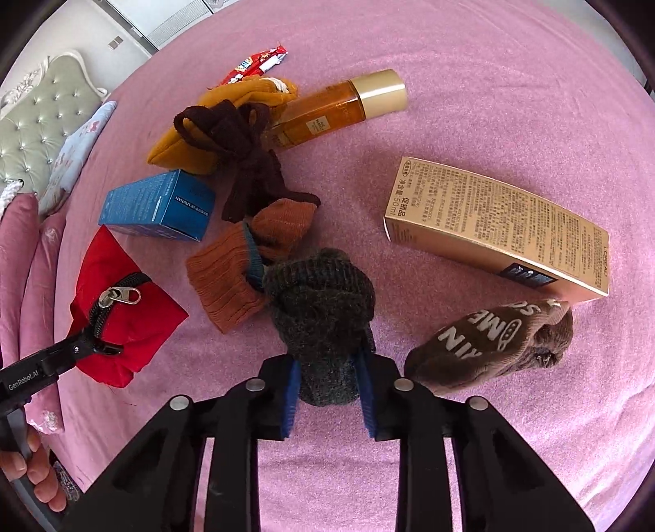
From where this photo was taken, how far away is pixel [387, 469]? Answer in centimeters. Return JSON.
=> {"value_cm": 10.8}
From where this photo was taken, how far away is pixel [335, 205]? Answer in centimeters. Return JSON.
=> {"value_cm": 15.2}
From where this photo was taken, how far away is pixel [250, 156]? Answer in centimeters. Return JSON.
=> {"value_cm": 13.6}
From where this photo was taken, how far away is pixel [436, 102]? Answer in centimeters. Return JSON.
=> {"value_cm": 14.6}
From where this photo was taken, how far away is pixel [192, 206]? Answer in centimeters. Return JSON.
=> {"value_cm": 16.8}
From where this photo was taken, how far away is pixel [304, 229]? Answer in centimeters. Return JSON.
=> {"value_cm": 13.3}
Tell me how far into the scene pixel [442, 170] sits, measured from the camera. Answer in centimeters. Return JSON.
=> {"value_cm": 10.0}
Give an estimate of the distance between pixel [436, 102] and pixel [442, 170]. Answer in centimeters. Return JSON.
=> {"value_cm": 10.0}
